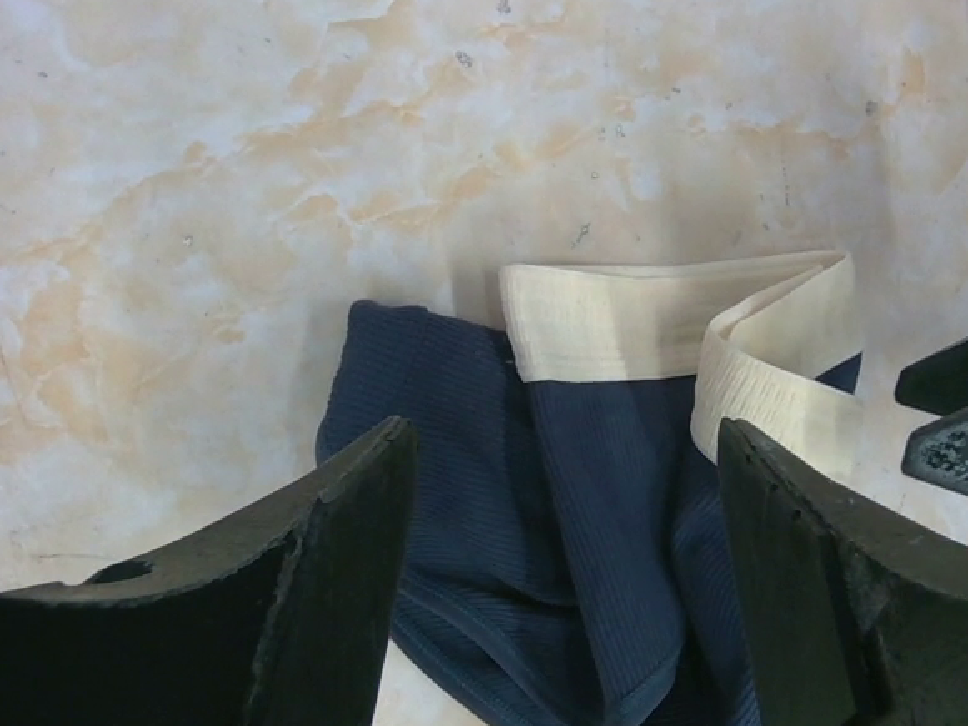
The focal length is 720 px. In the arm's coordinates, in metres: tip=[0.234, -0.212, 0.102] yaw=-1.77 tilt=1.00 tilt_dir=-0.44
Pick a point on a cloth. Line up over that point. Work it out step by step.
Cloth: pixel (545, 487)
Going straight down, the gripper lands at: (482, 428)
Error right in the image ≈ 0.020 m
Error up in the image ≈ -0.017 m
Image right, in the arm's axes = (cos(yaw), sin(yaw)) = (cos(-1.77), sin(-1.77)) = (-0.198, -0.980)
Image up, in the arm's axes = (-sin(yaw), cos(yaw)) = (0.980, -0.198)
Move = error right · image right + error up · image up = 0.020 · (-0.198, -0.980) + (-0.017) · (0.980, -0.198) = (-0.021, -0.016) m
New position = tip + move = (0.234, -0.212) + (-0.021, -0.016) = (0.213, -0.228) m
Distance to move = √((-0.021)² + (-0.016)²) = 0.026 m
Lined up already (within 0.02 m)? 0.026 ≥ 0.02, so no
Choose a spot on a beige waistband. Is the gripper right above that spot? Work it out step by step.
Beige waistband: pixel (742, 323)
Going straight down, the gripper lands at: (482, 428)
Error right in the image ≈ 0.075 m
Error up in the image ≈ 0.032 m
Image right, in the arm's axes = (cos(yaw), sin(yaw)) = (cos(-1.77), sin(-1.77)) = (-0.198, -0.980)
Image up, in the arm's axes = (-sin(yaw), cos(yaw)) = (0.980, -0.198)
Move = error right · image right + error up · image up = 0.075 · (-0.198, -0.980) + 0.032 · (0.980, -0.198) = (0.017, -0.080) m
New position = tip + move = (0.234, -0.212) + (0.017, -0.080) = (0.251, -0.292) m
Distance to move = √(0.017² + (-0.080)²) = 0.082 m
Lined up (within 0.02 m)? 0.082 ≥ 0.02, so no
